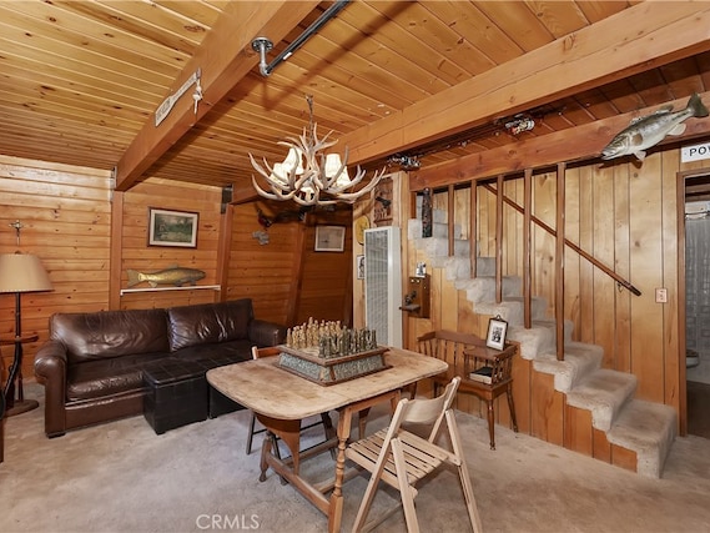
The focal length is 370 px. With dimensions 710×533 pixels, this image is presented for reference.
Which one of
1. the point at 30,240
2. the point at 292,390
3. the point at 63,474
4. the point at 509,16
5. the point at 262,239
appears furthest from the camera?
the point at 262,239

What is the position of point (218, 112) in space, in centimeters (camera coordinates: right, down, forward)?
(-93, -104, 244)

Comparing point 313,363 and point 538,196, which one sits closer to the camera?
point 313,363

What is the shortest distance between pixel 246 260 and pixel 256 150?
88.6 inches

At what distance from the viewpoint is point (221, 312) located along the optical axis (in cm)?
437

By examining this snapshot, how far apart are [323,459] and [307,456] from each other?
0.27 metres

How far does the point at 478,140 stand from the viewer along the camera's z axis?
10.1ft

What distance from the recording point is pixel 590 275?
355 cm

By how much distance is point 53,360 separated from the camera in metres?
2.72

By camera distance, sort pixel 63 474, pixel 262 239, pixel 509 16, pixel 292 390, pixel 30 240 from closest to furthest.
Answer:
pixel 509 16
pixel 292 390
pixel 63 474
pixel 30 240
pixel 262 239

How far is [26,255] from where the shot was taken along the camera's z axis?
3277 mm

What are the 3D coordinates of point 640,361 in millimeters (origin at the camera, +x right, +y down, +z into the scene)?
(2453, 818, 3291)

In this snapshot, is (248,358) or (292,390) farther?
(248,358)

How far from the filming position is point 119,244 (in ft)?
13.1

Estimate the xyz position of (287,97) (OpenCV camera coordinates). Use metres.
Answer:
(-0.42, -1.03, 2.23)

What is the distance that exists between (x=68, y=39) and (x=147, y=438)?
8.77 ft

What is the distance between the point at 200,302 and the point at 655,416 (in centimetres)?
489

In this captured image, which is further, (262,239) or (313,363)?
(262,239)

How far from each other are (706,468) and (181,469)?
352cm

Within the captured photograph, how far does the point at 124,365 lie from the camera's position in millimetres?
3283

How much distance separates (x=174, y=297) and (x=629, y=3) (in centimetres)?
490

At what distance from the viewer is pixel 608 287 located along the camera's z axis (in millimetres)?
3451

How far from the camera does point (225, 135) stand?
112 inches
